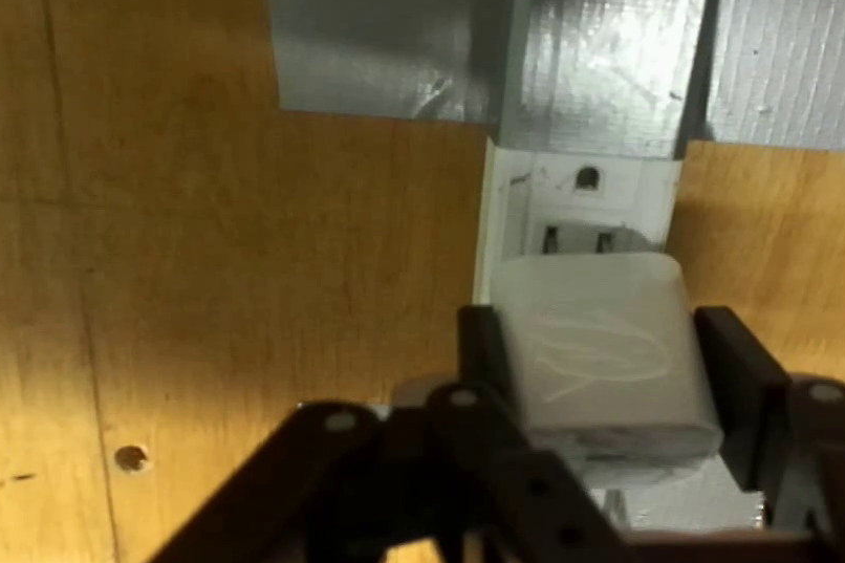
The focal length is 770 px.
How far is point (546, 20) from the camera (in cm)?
16.0
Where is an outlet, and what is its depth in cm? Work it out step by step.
Position in the image: (569, 203)
Opposite edges: (480, 221), (664, 240)
Size in pixels = sqrt((664 - 480)^2 + (240 - 221)^2) = 185 px
True size ≈ 4.4 cm
Distance = focal length * true size / size in pixels = 770 * 4.4 / 185 = 18.3 cm
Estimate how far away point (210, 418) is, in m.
0.23
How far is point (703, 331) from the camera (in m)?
0.17
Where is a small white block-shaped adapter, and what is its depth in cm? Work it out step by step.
Position in the image: (592, 308)
Opposite edges: (578, 254), (636, 485)
Size in pixels = sqrt((636 - 578)^2 + (485 - 254)^2) = 238 px
True size ≈ 5.3 cm
Distance = focal length * true size / size in pixels = 770 * 5.3 / 238 = 17.1 cm
